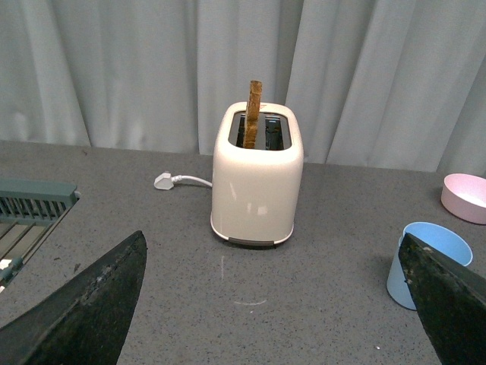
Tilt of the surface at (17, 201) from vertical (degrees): 6
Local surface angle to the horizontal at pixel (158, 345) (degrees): 0
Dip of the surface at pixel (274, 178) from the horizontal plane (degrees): 86
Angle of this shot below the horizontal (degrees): 33
